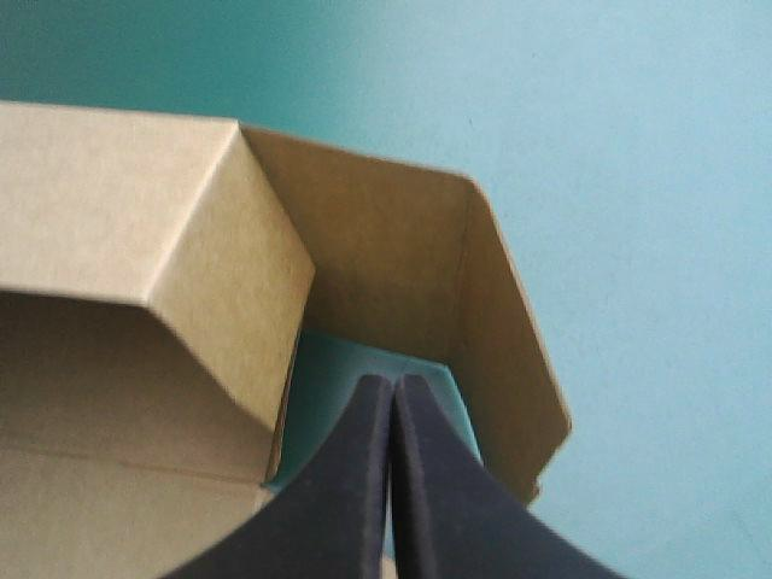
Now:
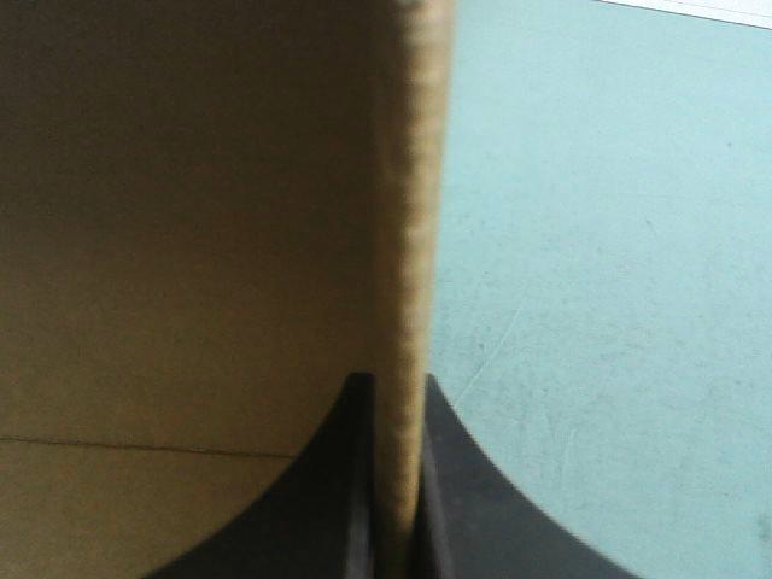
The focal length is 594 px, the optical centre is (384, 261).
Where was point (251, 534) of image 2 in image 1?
on the gripper
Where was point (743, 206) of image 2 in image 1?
[525, 132]
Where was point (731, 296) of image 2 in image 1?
[505, 191]
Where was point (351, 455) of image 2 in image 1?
on the gripper
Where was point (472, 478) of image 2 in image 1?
on the gripper
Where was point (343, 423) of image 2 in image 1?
on the gripper
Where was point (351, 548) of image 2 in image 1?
on the gripper
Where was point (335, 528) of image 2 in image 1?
on the gripper
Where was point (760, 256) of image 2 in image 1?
[527, 164]
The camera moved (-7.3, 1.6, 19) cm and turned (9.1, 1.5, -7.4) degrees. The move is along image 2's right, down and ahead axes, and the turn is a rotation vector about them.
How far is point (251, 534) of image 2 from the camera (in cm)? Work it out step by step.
Match in image 1: it moves with the camera, so can't triangulate
Depth by eye ≈ 6.7 cm
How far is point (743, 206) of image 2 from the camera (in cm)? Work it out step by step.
Match in image 1: (525, 132)
Lens distortion: small
Corrected for the turn = (525, 132) rotated by (-9.1, -1.5, 7.4) degrees = (515, 246)
Disparity in x = 515 - 743 = -228 px
Pixels from centre = 515 - 384 = 131 px
Depth = (focal length × move right - pixels from centre × move ahead) / disparity = (594 × (-7.3) - 131 × 19) / (-228) = (-4336.2 - 2489) / (-228) = -6825.2 / (-228) = 29.9 cm
